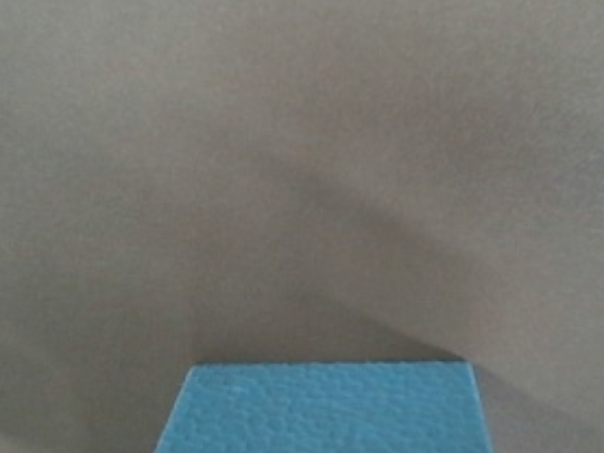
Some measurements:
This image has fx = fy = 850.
<question>Taking depth into account, what's the distance between pixel (x=592, y=388) and pixel (x=27, y=377) in inches?</question>
<answer>4.8</answer>
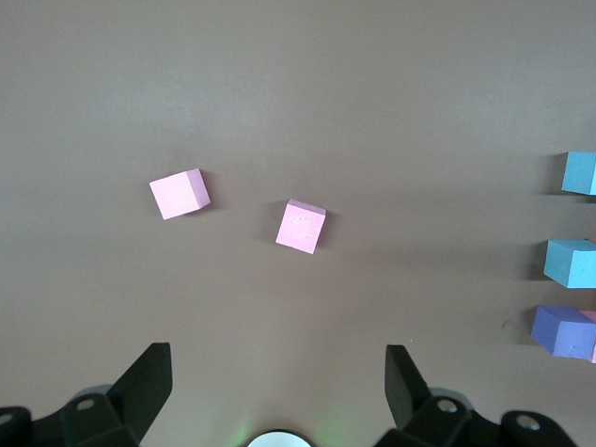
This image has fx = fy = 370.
<question>Taking depth into account, what's the distance between pixel (x=412, y=101) and pixel (x=147, y=424) in inches?</question>
<answer>21.6</answer>
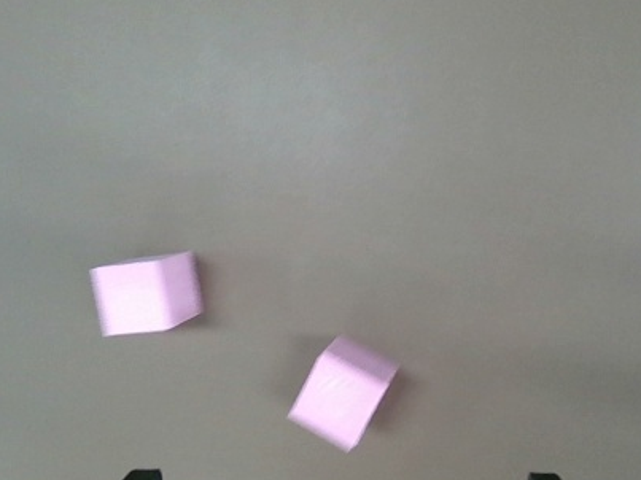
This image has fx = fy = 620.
<question>Taking depth into account, what's the distance between pixel (x=304, y=398) and pixel (x=261, y=210) in inches?</question>
<answer>6.7</answer>
